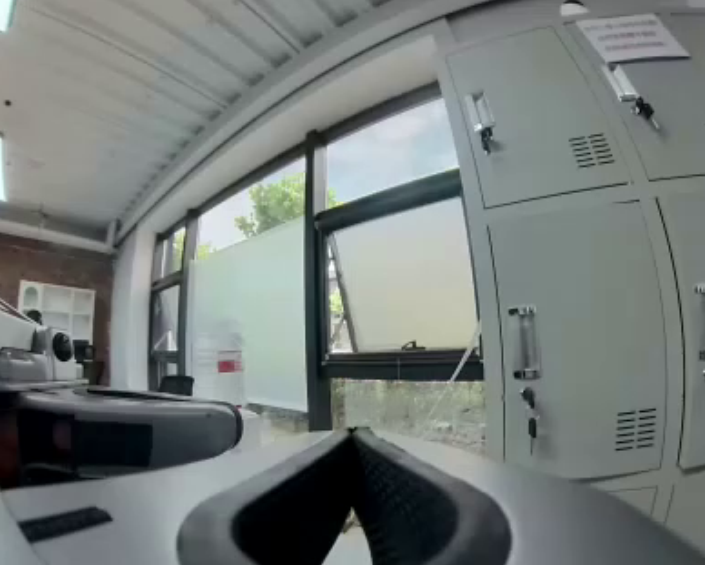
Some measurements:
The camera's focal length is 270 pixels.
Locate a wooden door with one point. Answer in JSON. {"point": null}
